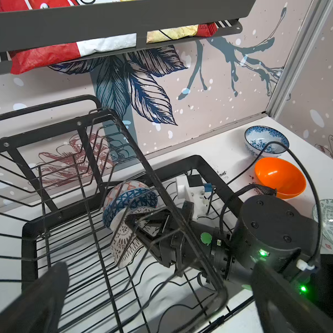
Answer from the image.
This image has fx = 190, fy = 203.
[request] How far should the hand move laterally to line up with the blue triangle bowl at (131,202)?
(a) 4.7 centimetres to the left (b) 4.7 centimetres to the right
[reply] (a)
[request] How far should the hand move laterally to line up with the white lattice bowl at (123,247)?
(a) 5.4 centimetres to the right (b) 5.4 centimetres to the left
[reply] (b)
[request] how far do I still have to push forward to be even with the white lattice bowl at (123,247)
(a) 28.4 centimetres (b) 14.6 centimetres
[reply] (b)
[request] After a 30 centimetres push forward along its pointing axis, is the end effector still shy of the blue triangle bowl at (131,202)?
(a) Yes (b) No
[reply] (b)
